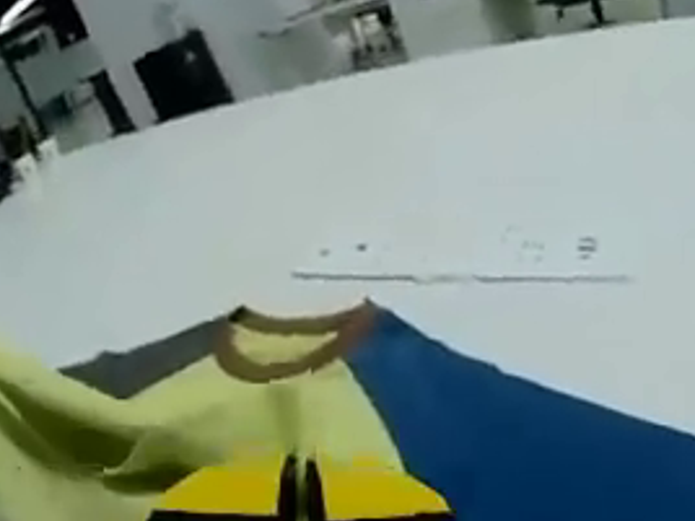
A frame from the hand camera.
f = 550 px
| viewer distance to the spot at [172, 58] | 261.5 centimetres. |
| the spot at [483, 480] depth from viewpoint | 25.3 centimetres. |
| the spot at [172, 89] range from camera | 270.9 centimetres. |
| the spot at [16, 125] depth | 531.5 centimetres. |
| the spot at [320, 136] depth (from camera) | 79.3 centimetres. |
| the spot at [592, 493] depth value | 22.3 centimetres. |
